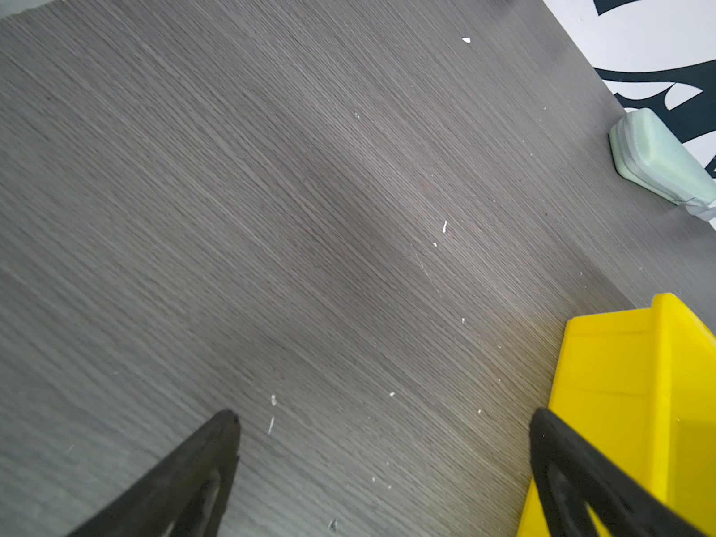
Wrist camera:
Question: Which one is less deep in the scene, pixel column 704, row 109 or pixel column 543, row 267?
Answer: Pixel column 543, row 267

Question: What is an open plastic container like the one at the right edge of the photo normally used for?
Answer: Holding or storing things

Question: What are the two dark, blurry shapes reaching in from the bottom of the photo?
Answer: The gripper's fingers

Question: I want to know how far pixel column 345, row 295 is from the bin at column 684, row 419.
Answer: About 333 mm

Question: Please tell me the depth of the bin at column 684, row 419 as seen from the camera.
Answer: About 260 mm

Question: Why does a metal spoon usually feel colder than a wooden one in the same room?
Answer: Metal conducts heat away from your hand faster than wood does.

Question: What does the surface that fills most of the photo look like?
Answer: It is a flat grey surface with a wood-grain pattern and small pale specks on it.

